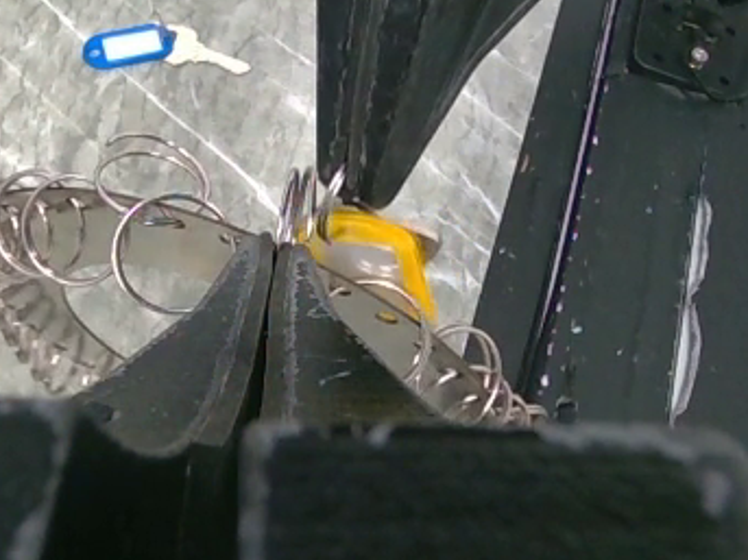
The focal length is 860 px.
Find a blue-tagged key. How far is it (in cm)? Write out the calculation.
Pixel: (125, 46)
Opposite edges: (83, 54), (175, 39)
Span in the image = sqrt((175 - 83)^2 + (54 - 39)^2) = 93 px
True span ≈ 5.0 cm
Distance from the camera = focal length * true span / span in the image = 860 * 5.0 / 93 = 46.2 cm
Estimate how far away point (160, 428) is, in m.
0.073
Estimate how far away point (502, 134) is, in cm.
46.7
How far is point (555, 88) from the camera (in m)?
0.487
